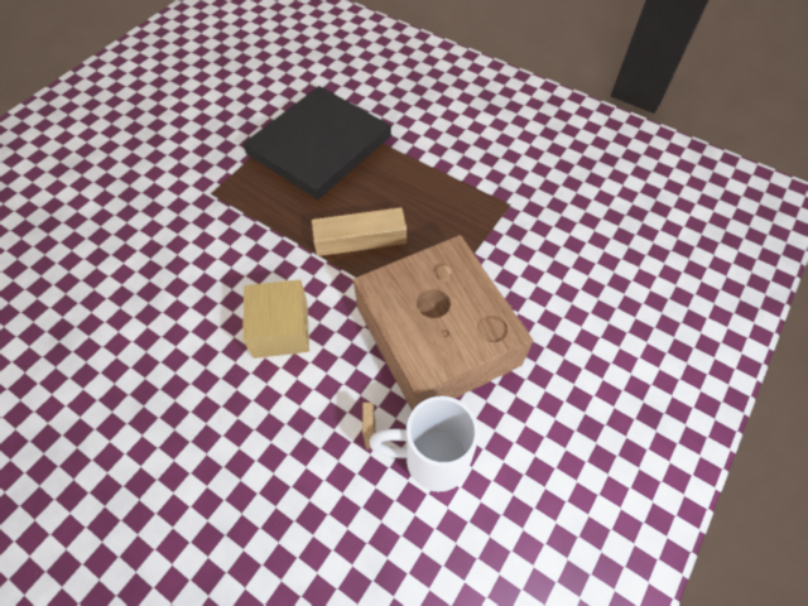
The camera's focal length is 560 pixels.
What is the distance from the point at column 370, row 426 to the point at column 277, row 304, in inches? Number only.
7
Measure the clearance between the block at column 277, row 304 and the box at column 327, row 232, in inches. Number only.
3
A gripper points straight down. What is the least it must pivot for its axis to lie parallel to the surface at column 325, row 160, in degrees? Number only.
90
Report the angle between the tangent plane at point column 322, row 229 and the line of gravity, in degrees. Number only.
90
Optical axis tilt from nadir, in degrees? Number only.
31
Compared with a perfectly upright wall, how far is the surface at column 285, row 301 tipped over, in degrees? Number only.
90
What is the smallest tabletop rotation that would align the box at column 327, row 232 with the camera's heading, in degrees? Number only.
81
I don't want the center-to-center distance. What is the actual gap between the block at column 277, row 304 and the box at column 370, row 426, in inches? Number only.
4
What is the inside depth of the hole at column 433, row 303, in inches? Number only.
1
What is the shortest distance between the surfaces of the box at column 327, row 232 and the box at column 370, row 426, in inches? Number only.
9
